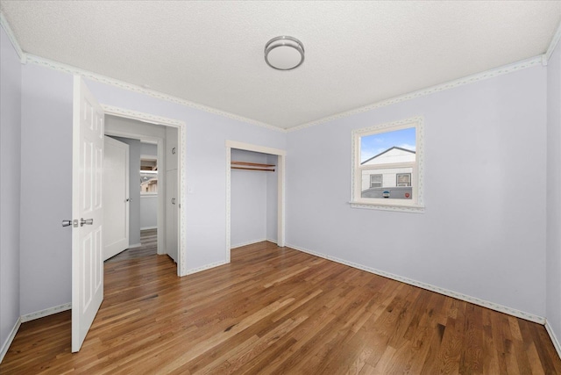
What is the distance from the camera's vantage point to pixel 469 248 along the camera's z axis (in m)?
2.32

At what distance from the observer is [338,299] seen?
7.89 feet

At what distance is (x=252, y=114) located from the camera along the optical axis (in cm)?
362

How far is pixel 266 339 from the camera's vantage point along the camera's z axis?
5.77 feet

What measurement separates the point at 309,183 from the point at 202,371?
3.09 m

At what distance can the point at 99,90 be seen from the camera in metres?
2.37

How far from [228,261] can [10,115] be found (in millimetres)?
2871

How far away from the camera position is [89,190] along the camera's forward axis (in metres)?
1.86

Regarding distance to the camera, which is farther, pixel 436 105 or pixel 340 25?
pixel 436 105

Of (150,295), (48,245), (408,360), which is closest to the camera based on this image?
(408,360)

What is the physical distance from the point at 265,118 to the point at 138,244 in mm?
3729

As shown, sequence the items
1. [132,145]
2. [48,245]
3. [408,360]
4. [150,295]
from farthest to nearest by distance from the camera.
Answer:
[132,145], [150,295], [48,245], [408,360]

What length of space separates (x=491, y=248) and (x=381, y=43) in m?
2.35

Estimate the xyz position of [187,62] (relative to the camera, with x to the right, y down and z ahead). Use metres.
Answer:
(-0.95, -1.26, 2.12)

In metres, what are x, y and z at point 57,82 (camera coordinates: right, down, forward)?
(-2.26, -1.07, 2.12)

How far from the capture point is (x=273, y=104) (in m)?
3.17

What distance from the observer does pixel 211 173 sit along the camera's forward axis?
130 inches

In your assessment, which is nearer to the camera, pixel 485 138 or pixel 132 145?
pixel 485 138

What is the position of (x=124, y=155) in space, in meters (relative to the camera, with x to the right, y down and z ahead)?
(-3.03, -0.61, 4.05)

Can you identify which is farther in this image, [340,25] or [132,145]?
[132,145]

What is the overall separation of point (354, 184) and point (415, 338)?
2.05 meters

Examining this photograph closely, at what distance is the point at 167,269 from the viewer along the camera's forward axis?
324 cm

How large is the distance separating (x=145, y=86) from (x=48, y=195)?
1557mm
